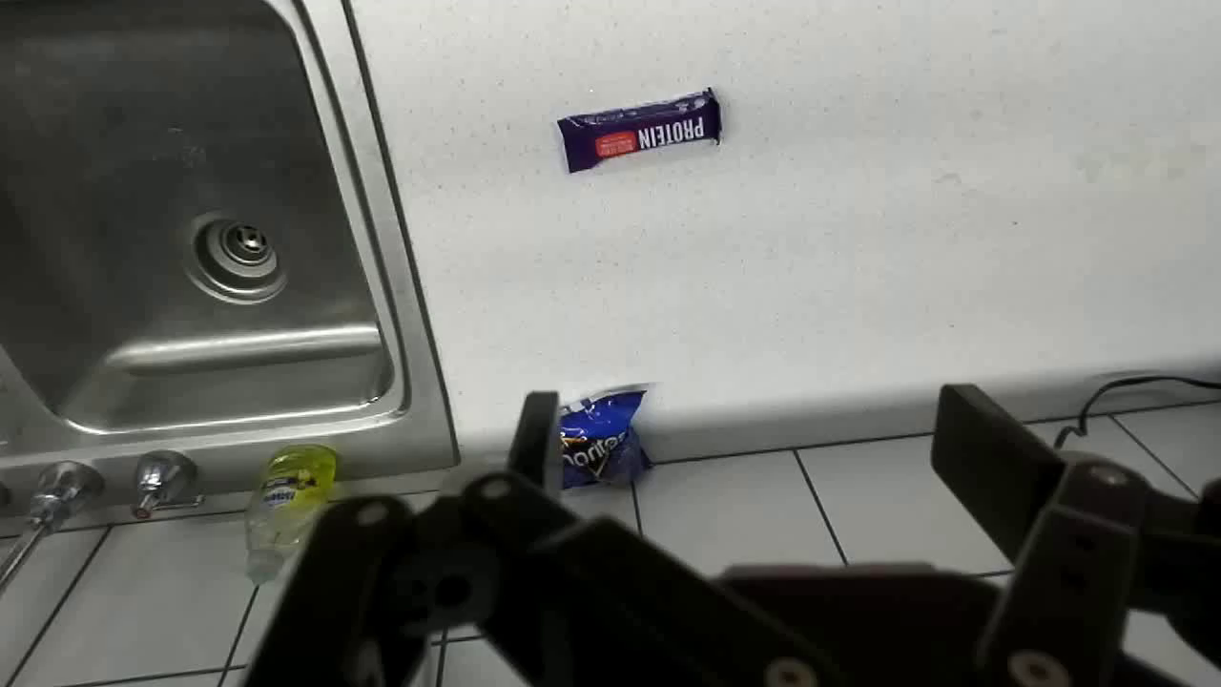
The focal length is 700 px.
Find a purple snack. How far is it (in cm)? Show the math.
Position in the image: (639, 131)
Edges: (563, 146), (721, 114)
Apparent size = sqrt((721 - 563)^2 + (146 - 114)^2) = 161 px
Actual size: about 14.0 cm
Depth = focal length * actual size / apparent size = 700 * 14.0 / 161 = 60.9 cm
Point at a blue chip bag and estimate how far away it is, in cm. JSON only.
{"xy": [606, 443], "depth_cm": 76.3}
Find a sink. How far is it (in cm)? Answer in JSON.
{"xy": [125, 219], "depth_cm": 74.5}
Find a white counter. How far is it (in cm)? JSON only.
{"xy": [858, 210], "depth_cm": 68.4}
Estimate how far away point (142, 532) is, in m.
0.792
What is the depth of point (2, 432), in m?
0.746
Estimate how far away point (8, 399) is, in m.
0.720
